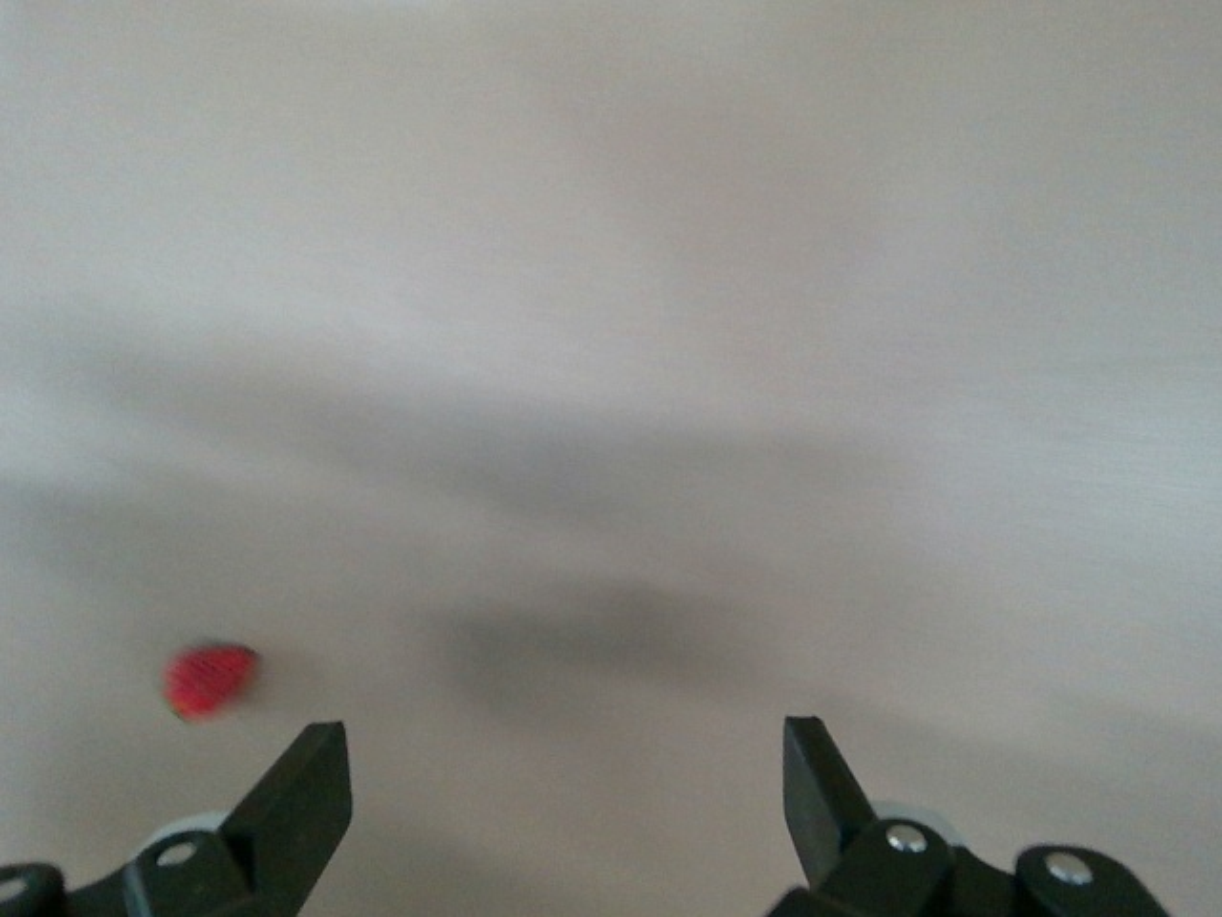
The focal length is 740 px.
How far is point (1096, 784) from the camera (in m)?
0.23
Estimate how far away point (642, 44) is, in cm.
27.9
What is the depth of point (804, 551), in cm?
26.0
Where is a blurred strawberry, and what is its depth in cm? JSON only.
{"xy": [209, 679], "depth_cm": 33.7}
